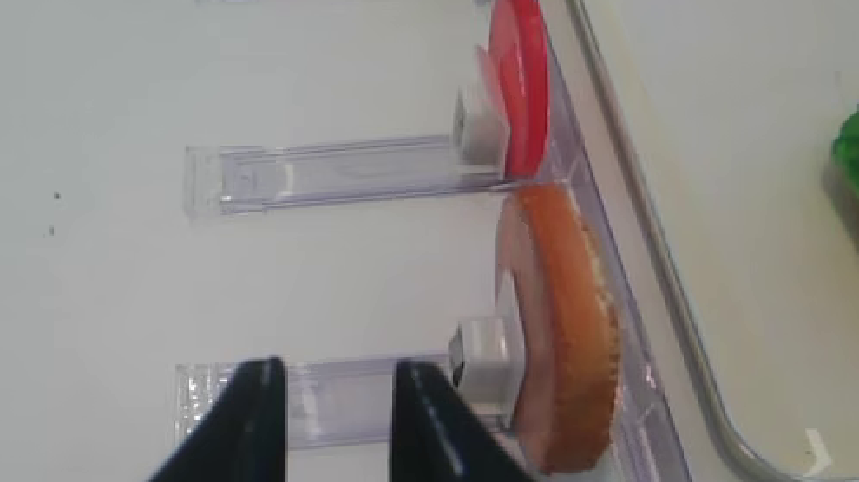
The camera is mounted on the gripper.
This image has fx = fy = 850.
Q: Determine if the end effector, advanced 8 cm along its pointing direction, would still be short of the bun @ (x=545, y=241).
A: Yes
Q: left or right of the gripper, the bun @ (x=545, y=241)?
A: It's right for the bun @ (x=545, y=241).
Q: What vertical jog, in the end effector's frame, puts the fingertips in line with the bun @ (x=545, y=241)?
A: Move the gripper 3.9 cm down.
